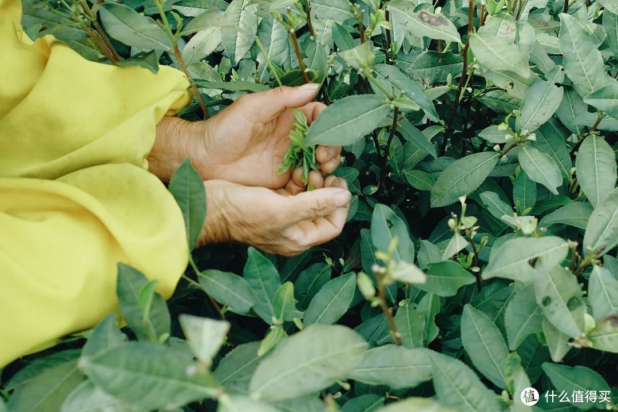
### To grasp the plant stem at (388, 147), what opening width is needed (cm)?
0.5 cm

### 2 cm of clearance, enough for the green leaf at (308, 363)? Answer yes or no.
no

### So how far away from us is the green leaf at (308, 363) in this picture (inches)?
19.0 in

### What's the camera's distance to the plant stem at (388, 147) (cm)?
69.4 cm

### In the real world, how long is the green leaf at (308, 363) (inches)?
3.1 in

